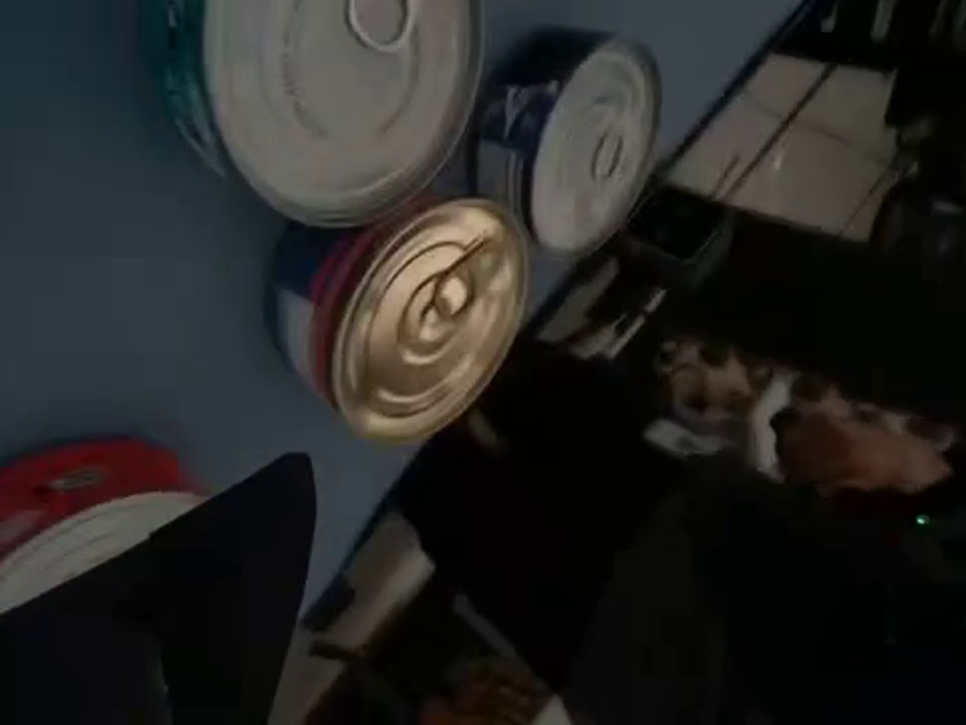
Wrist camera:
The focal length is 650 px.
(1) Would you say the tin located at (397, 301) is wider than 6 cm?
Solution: Yes
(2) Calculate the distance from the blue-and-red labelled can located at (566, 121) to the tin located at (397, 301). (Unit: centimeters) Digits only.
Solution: 9.6
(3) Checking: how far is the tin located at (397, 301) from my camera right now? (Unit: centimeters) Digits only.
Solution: 19.8
